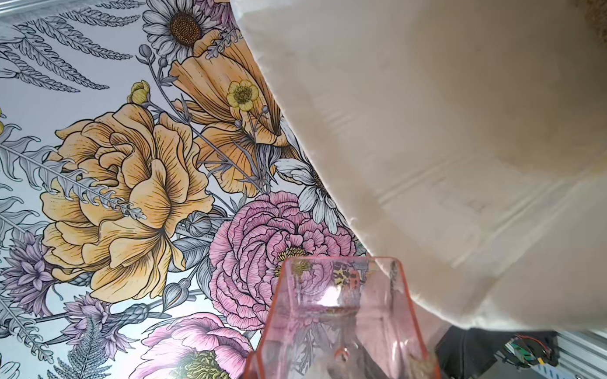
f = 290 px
Tell me the distance between the camera and the spot at pixel column 119, row 259. Use inches. Number only. 24.2
Along the camera's viewing axis, how much farther is the spot at pixel column 186, row 71 than the spot at pixel column 373, row 141? Use inches. Number only. 16.9
So how far away from us is the spot at pixel column 21, row 181 in this picture? Use inches. Number only. 22.6
Find the depth of the spot at pixel column 179, row 2. Use inches. Number only. 24.0
